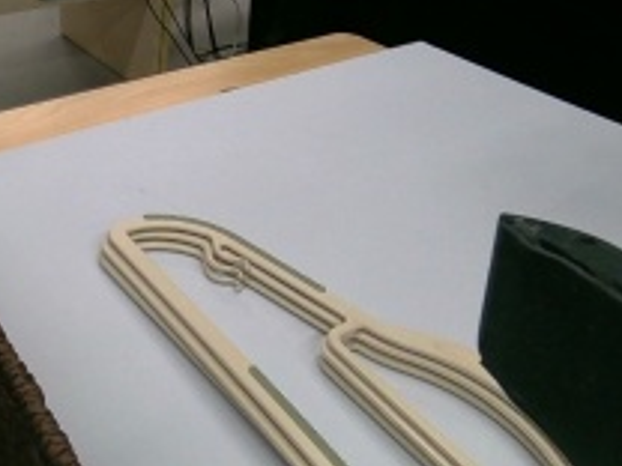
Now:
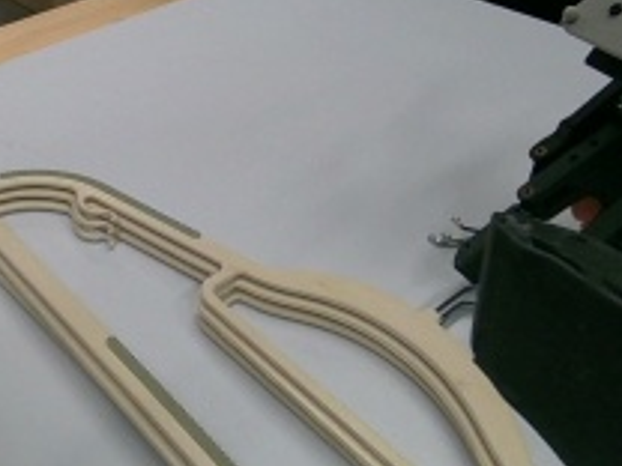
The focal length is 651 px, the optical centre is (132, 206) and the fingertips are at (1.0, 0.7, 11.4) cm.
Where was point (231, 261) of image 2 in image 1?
[354, 316]
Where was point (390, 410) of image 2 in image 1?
out of view
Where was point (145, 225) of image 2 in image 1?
[274, 275]
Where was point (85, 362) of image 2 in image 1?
[227, 387]
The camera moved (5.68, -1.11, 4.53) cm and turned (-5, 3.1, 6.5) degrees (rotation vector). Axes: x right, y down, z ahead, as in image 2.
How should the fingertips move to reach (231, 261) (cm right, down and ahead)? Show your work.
Same point in image 1: (354, 316)
Lens distortion: small
Without the rotation = (354, 316) rotated by (5, -3.1, -6.5) degrees = (321, 234)
Disparity in x = 321 - 231 = 90 px
Pixels from centre = 321 - 132 = 189 px
Depth = (focal length * move right - pixels from centre * move ahead) / disparity = (651 * 5.68 - 189 * 4.53) / 90 = (3697.68 - 856.17) / 90 = 2841.51 / 90 = 31.6 cm
Right of the camera = (x - centre x) * depth / focal length = (231 - 132) * 31.6 / 651 = 4.8 cm
Down from the camera = (y - centre y) * depth / focal length = (261 - 206) * 31.6 / 651 = 2.7 cm
Offset = (right, down, depth) - fingertips = (4.8, 2.7, 31.6) - (1.0, 0.7, 11.4) = (3.8, 2.0, 20.2) cm
Is that point where the fingertips would close? no
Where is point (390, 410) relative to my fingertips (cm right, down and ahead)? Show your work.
Same point in image 1: out of view, so can't triangulate
Depth by eye: about 26.5 cm
Right of the camera = (x - centre x) * depth / focal length = (390 - 132) * 26.5 / 651 = 10.5 cm
Down from the camera = (y - centre y) * depth / focal length = (410 - 206) * 26.5 / 651 = 8.3 cm
Offset = (right, down, depth) - fingertips = (10.5, 8.3, 26.5) - (1.0, 0.7, 11.4) = (9.5, 7.6, 15.1) cm
Is that point where the fingertips would close? no
